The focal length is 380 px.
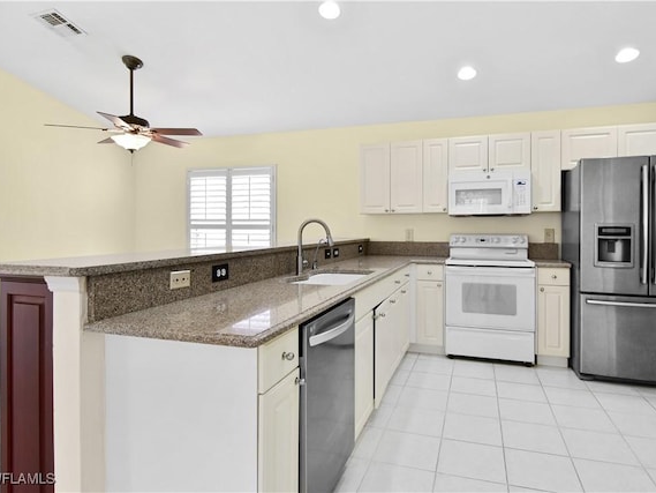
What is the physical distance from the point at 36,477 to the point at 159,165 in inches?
188

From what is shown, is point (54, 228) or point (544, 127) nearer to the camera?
point (544, 127)

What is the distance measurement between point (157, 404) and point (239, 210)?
13.6ft

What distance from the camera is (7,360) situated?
1.44m

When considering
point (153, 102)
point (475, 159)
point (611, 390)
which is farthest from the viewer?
point (153, 102)

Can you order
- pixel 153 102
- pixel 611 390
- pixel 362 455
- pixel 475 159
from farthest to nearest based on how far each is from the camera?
1. pixel 153 102
2. pixel 475 159
3. pixel 611 390
4. pixel 362 455

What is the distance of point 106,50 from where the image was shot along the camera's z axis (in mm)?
3640

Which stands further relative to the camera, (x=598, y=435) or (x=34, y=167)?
(x=34, y=167)

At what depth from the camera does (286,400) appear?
4.03 feet

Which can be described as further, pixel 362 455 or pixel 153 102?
pixel 153 102

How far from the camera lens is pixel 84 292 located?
1.26 m

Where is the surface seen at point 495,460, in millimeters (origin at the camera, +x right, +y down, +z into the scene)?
(869, 1106, 1951)

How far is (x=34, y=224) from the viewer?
4.33 metres

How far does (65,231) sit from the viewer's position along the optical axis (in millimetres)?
4732

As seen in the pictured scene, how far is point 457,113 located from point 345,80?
129cm

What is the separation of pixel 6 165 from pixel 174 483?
4257 mm

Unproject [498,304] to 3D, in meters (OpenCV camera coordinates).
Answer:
(1.52, 0.51, 3.34)

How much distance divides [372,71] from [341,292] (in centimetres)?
252

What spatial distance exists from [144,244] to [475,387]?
193 inches

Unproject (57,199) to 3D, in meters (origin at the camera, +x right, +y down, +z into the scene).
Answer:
(-3.15, -0.55, 4.62)

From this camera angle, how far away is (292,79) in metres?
3.76

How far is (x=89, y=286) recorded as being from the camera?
4.18 feet

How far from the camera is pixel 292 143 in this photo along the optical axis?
4.88m
